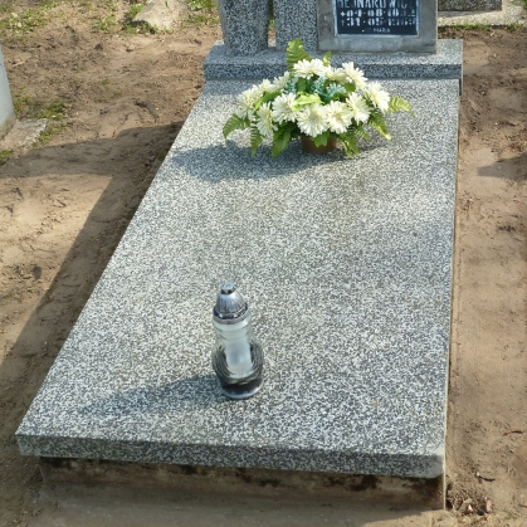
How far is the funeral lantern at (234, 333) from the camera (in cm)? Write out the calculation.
Opposite edges: (234, 284), (234, 399)
Real span ≈ 24.2 cm
Span in the image = 399 - 284 = 115 px
Focal length ≈ 1020 px
Distance from the camera = focal length * real span / span in the image = 1020 * 24.2 / 115 = 214.6 cm
